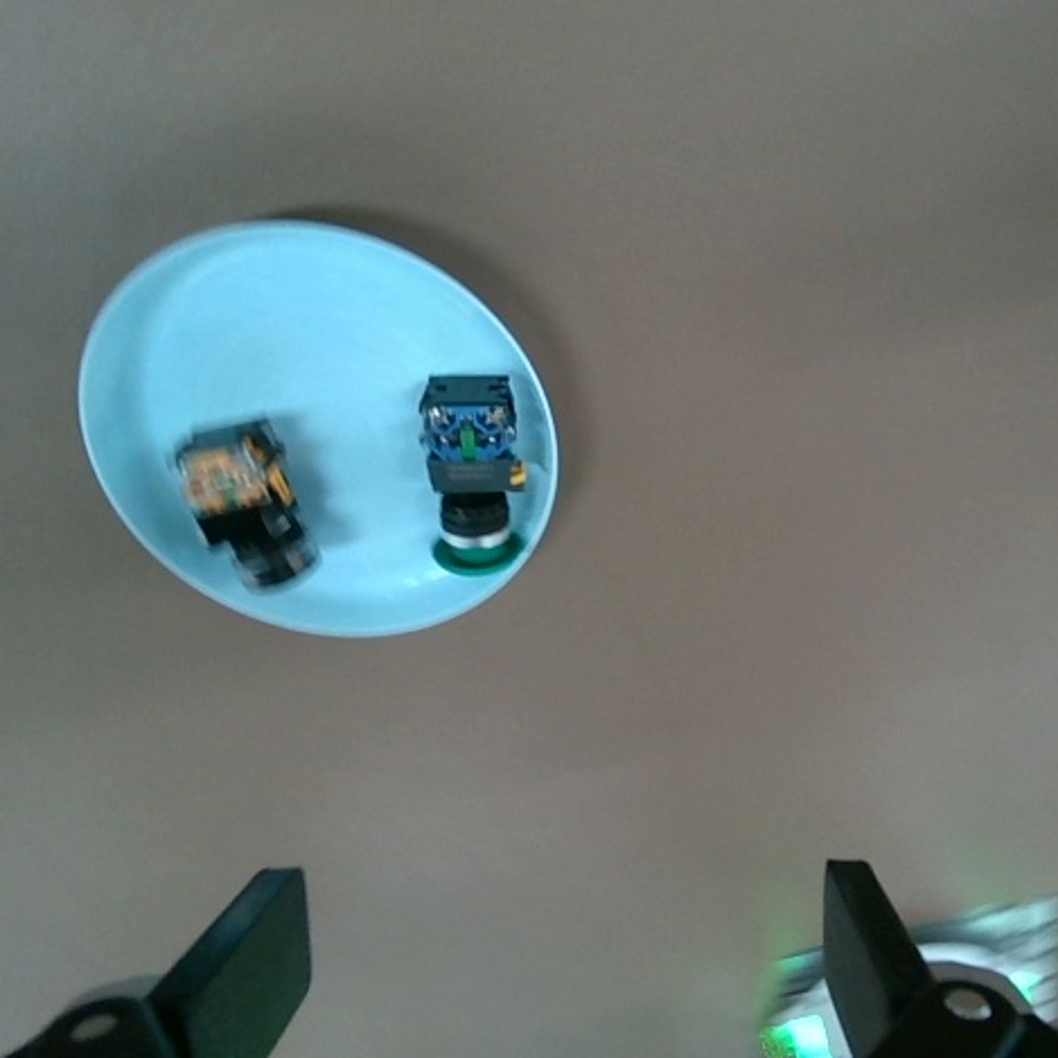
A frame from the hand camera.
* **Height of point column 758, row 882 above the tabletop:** 0.0 centimeters
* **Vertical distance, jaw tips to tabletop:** 23.6 centimeters
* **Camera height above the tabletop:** 33.5 centimeters
